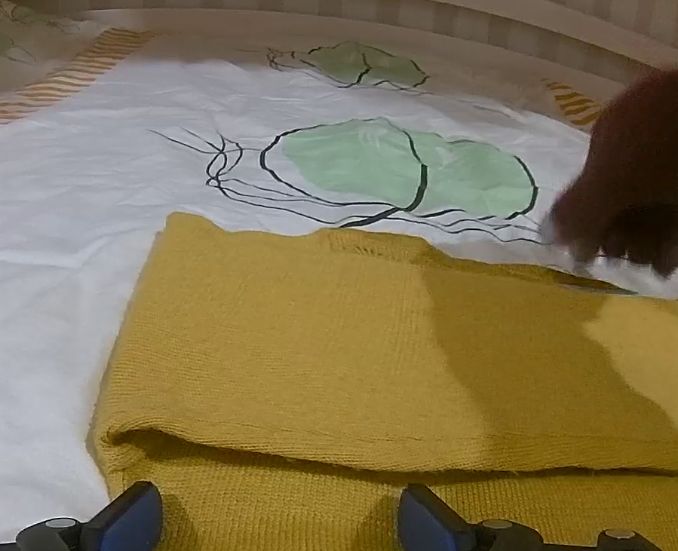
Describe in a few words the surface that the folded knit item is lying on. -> White fabric with green, black-outlined drawings
What's the spatial distance between the yellow sweater seen at (439, 379) and pixel (260, 105)? No need to be exact. Say it as you would aloud. -> Five hundred six millimetres.
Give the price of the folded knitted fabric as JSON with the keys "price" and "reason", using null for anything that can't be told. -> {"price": null, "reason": "The photo shows no price tag or label, so the price can't be told."}
Along the viewing direction, how far away is pixel (329, 161)? No need to be exact. Say it as you would aloud. -> Four hundred fifty-one millimetres.
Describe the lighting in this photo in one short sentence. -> The lighting is somewhat dim, with a shadow falling across the right part of the folded fabric.
In this picture, how far from the camera is the yellow sweater seen at (439, 379)? No need to be exact. Say it as you would aloud. -> One hundred seventy-nine millimetres.
